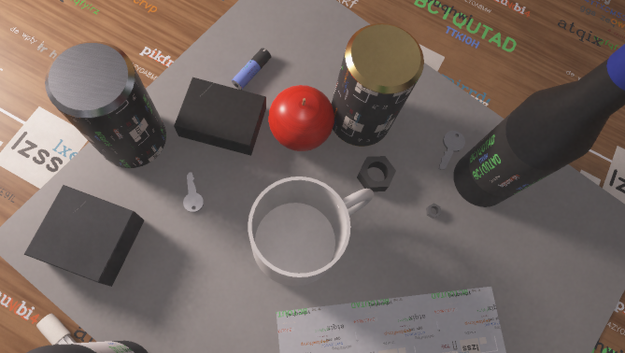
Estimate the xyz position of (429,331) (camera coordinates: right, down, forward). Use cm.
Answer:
(10.9, 14.6, 43.6)

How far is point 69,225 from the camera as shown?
404mm

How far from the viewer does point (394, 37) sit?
0.390 m

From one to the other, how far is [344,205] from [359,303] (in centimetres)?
11.0

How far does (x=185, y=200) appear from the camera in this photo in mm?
453

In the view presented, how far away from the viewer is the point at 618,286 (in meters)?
0.465

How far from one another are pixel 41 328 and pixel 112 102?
20.9cm

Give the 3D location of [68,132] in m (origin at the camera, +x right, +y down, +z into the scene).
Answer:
(-0.244, -0.044, 0.470)

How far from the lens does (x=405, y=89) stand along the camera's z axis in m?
0.380

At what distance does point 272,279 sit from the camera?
0.438m

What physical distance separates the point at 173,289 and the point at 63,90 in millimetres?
194

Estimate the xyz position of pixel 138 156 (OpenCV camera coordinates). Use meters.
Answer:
(-0.162, -0.019, 0.437)

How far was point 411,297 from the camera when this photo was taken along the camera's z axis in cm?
44.5

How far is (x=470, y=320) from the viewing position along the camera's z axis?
0.442 metres

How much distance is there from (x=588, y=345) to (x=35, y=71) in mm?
614

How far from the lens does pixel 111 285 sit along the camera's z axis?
0.423 meters
